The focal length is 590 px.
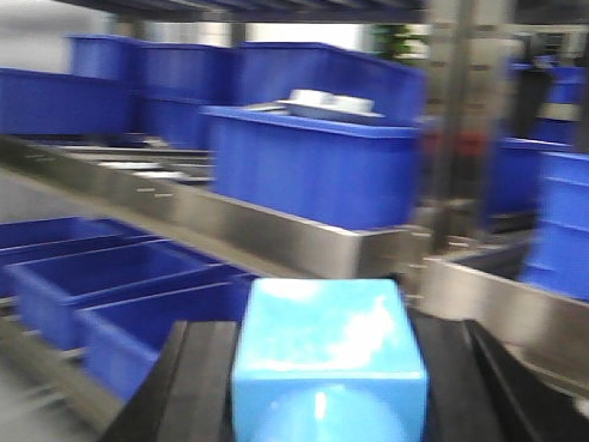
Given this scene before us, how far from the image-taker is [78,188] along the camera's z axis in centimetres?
134.6

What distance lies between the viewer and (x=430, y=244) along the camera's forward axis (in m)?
0.754

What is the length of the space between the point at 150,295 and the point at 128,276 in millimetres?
360

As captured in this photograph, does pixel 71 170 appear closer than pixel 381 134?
No

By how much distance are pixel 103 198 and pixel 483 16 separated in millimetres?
855

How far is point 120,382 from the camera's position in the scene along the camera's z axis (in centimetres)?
145.2

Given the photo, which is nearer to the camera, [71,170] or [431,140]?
[431,140]

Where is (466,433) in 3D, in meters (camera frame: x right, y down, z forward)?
(0.025, 0.031, 0.088)

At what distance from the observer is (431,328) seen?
0.367ft

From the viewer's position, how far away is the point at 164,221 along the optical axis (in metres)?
1.141

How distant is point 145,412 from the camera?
0.305 feet

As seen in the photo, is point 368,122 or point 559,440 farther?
point 368,122

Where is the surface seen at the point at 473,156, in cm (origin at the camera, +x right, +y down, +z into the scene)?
(23.5, -8.5, 77.0)

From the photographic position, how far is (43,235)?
2.297 m

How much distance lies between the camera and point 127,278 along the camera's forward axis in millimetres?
2080

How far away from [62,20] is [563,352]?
2.324m

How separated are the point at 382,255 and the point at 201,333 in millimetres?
781

